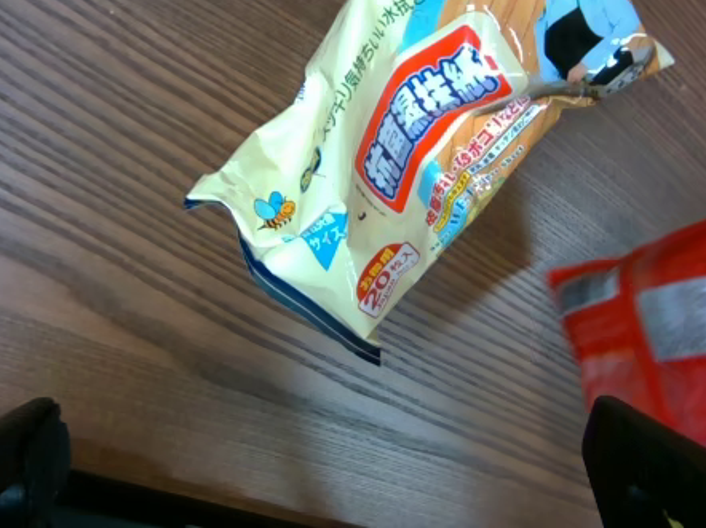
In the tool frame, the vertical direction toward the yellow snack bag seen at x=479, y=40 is up.
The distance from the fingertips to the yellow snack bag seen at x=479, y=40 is 6.8 inches.
